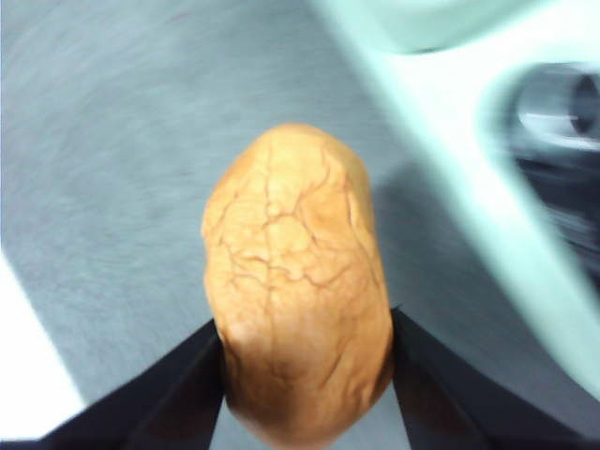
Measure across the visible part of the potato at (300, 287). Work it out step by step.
Physical size ≈ 4.4 cm
Opposite edges: (209, 303), (382, 273)
Size in the image = √((382 − 209)² + (303 − 273)²) = 176 px
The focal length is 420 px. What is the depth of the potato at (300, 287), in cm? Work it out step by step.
Depth = focal length × physical size / size in the image = 420 × 4.4 / 176 = 10.5 cm
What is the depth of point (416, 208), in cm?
21.9
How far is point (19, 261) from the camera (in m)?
0.230
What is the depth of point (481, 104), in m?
0.164
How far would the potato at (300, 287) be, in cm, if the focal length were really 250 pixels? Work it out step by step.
Depth = focal length × physical size / size in the image = 250 × 4.4 / 176 = 6.2 cm
